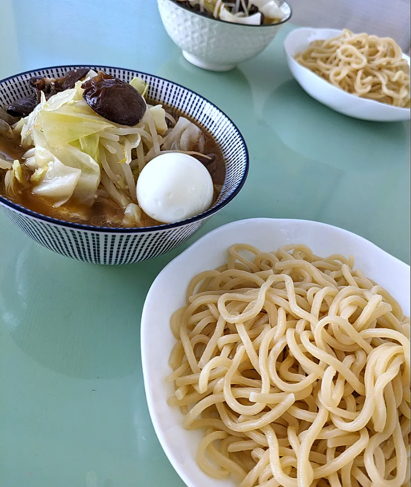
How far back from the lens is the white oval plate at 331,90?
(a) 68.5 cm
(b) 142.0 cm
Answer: a
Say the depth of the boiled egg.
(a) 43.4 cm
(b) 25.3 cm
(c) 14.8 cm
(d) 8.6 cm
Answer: a
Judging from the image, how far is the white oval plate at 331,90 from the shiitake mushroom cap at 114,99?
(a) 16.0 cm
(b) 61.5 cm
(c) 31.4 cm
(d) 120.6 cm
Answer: c
